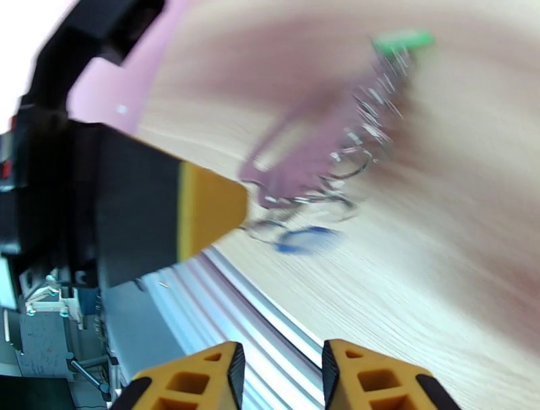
<question>What's the camera depth reading for the spot at <197, 295> in cm? A rough figure will do.</question>
<answer>32</answer>
<question>How far into the scene is the spot at <280, 248>, counting from the camera in cm? A rough figure will do.</question>
<answer>24</answer>
<question>I want the depth gap: how far behind the spot at <49, 143> is the spot at <424, 284> in cm? A rough figure will do.</question>
<answer>9</answer>
<question>Quick one: depth of the spot at <495, 144> in cm? A rough figure will do.</question>
<answer>13</answer>
<question>How much distance lies between the spot at <152, 55> and the spot at <424, 284>, point to point in cm? A rough figure will do.</question>
<answer>77</answer>
<question>Of the spot at <152, 55> and the spot at <432, 126>, which sits deeper in the scene?</question>
<answer>spot at <152, 55></answer>
